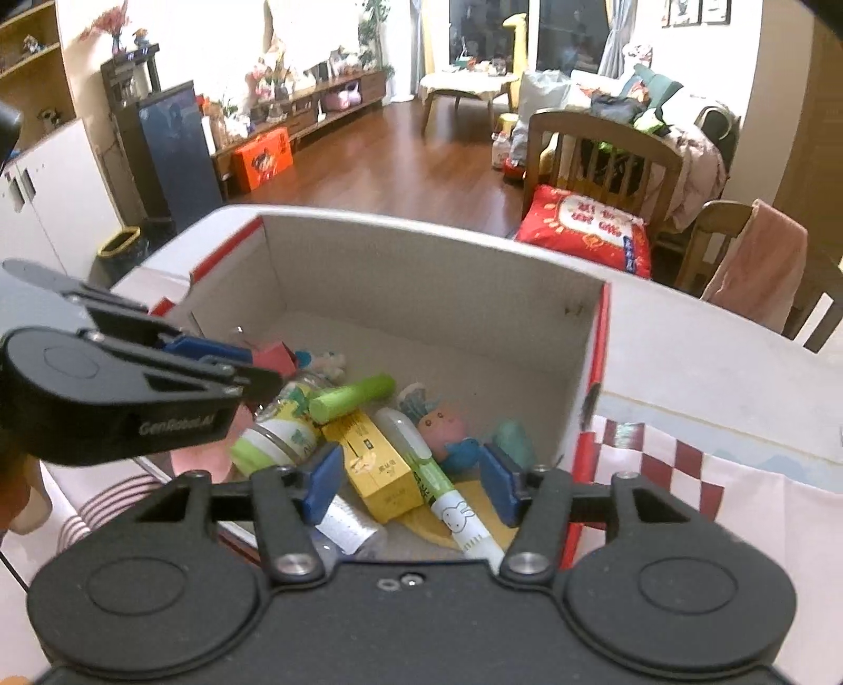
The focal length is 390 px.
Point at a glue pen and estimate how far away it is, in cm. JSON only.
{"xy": [446, 502], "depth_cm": 20.4}
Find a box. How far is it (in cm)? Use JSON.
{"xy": [379, 474], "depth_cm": 20.6}
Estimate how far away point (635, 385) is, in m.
0.29
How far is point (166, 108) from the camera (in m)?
1.46
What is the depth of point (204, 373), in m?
0.13
